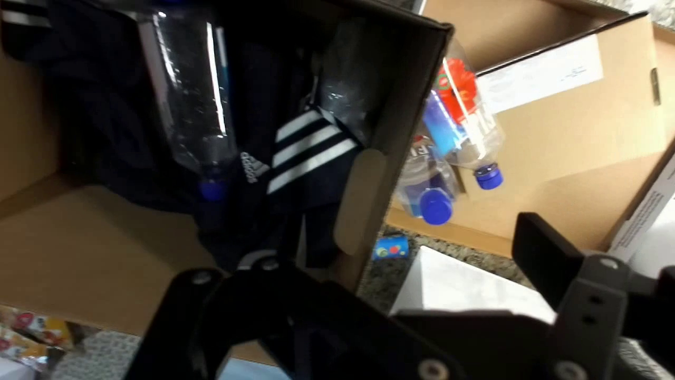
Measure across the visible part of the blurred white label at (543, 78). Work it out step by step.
True size ≈ 5.0 cm
Opposite edges: (535, 55), (550, 95)
Size in pixels = √((550 - 535)² + (95 - 55)²) = 43 px
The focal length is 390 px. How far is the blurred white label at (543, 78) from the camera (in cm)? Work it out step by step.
Depth = focal length × true size / size in pixels = 390 × 5.0 / 43 = 45.3 cm
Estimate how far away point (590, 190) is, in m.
0.552
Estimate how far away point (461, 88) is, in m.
0.419
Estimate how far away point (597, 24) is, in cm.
45.4
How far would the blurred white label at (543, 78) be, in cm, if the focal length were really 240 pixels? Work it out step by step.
Depth = focal length × true size / size in pixels = 240 × 5.0 / 43 = 27.9 cm
